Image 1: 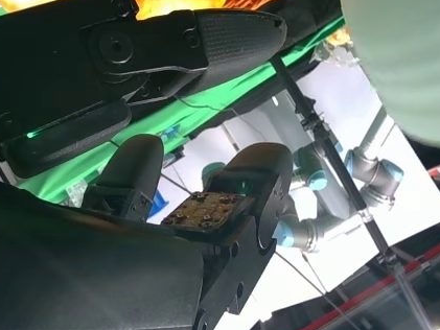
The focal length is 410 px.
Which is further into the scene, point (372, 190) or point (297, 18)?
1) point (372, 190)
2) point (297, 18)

1

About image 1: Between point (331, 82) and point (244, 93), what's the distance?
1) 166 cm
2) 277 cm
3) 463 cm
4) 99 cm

4

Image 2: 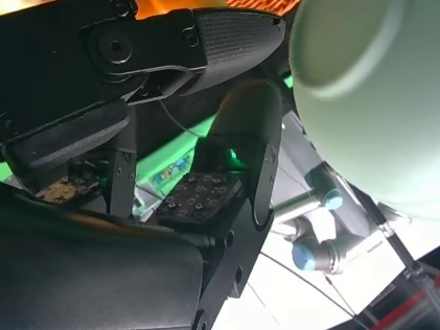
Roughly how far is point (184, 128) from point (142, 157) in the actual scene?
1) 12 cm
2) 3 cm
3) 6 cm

1

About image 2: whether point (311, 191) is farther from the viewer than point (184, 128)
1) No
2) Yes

2

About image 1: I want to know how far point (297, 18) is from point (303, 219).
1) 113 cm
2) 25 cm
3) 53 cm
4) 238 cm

1

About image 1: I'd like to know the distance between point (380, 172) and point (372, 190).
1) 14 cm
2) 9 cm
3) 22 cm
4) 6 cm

2

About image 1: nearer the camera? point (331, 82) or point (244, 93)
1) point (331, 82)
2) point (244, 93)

2

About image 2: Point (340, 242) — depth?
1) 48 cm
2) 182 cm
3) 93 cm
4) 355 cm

2

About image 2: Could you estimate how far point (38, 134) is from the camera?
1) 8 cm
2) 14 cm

1

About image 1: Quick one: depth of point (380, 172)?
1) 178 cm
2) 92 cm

1

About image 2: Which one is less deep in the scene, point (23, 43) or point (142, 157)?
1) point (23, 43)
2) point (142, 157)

1

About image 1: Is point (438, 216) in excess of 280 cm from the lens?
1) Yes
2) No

2

